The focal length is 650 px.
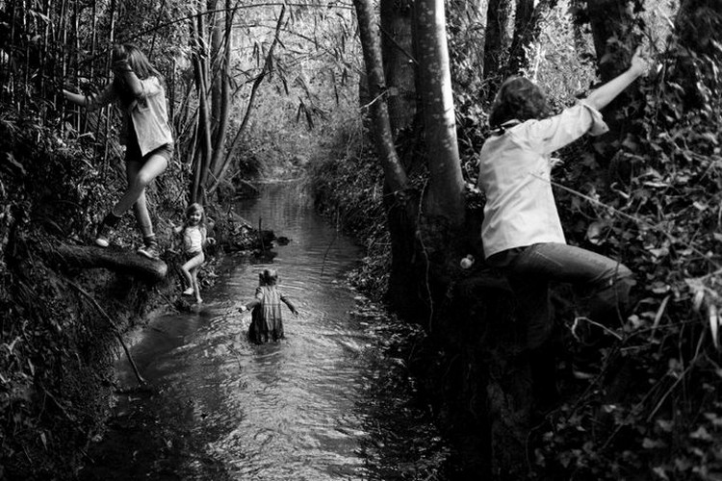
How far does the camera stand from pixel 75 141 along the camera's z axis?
6066 millimetres

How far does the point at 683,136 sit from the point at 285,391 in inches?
171

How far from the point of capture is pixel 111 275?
7.04 m

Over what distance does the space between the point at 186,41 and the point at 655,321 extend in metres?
9.10

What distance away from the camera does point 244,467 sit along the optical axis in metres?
4.97

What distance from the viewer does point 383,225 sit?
10.1m

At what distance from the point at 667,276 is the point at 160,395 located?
486 centimetres

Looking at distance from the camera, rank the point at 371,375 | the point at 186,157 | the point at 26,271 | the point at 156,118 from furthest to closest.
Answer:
the point at 186,157, the point at 371,375, the point at 156,118, the point at 26,271

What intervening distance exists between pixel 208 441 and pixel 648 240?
12.6 ft

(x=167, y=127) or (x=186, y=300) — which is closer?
(x=167, y=127)

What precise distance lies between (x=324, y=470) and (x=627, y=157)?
313 centimetres

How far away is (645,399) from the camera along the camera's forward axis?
9.95 ft

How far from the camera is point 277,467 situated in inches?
196

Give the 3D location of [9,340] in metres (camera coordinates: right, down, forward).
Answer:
(-2.21, 0.63, 4.06)

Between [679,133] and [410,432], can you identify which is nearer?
[679,133]

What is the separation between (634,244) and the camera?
349 centimetres

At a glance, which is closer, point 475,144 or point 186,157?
point 475,144

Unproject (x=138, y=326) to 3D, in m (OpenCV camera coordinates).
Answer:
(-2.71, 1.05, 7.87)

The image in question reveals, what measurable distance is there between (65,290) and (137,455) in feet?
4.75

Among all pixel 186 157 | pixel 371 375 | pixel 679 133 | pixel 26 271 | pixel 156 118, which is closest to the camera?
pixel 679 133

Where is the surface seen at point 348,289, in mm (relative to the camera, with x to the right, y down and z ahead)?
(-193, 780, 10359)

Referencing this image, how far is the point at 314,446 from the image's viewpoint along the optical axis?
5316mm

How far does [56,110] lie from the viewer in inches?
210
